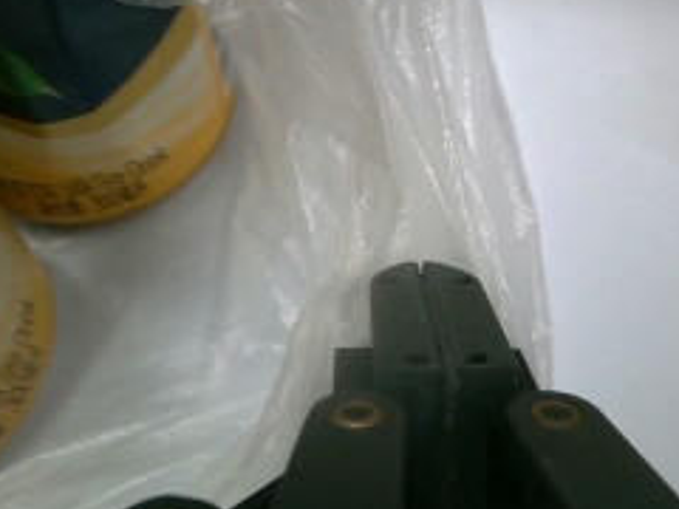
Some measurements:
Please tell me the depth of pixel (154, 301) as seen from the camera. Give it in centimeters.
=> 11.8 cm.
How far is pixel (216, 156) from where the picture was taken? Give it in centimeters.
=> 12.1 cm.
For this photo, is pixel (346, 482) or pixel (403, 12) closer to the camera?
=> Pixel (346, 482).
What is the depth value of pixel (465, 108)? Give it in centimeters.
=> 12.9 cm.
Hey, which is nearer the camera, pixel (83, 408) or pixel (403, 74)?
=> Pixel (83, 408).
